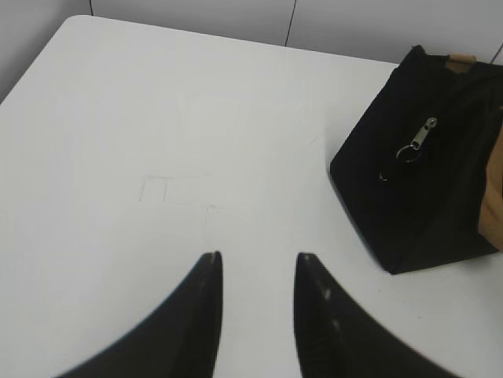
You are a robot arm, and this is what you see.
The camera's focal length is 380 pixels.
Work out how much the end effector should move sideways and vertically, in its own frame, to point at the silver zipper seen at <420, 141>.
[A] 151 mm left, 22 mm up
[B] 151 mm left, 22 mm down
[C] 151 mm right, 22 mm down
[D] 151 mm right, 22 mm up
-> C
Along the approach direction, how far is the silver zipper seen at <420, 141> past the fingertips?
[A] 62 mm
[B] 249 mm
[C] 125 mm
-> B
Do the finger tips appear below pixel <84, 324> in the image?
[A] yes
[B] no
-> B
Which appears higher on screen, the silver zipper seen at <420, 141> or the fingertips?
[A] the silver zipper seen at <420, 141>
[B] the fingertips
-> A
